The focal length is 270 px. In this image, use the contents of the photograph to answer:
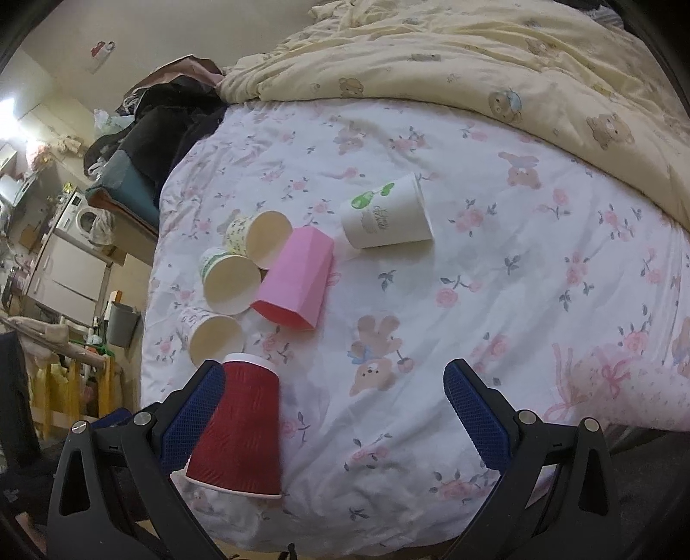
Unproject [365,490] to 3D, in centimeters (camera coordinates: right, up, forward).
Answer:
(2.6, -16.9, 17.3)

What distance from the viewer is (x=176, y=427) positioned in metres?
0.07

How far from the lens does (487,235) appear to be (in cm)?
22.8

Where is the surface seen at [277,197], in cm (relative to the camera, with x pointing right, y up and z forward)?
(-8.8, 14.0, 39.2)

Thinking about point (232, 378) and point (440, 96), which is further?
point (440, 96)

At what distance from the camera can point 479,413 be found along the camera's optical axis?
0.248ft

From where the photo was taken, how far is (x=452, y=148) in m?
0.28

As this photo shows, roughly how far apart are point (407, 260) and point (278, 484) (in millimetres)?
246

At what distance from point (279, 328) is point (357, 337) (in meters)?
0.10

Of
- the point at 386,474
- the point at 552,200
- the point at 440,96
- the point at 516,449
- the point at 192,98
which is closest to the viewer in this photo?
the point at 516,449

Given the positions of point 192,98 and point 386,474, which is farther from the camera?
point 192,98

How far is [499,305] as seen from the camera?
19.8cm

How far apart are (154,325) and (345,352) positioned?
1.067 feet

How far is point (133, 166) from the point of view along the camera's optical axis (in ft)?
1.65

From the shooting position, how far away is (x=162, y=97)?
730mm

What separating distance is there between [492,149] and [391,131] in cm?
15.0

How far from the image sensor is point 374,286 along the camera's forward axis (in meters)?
0.26

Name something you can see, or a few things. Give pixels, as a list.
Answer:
- cream quilt (496, 56)
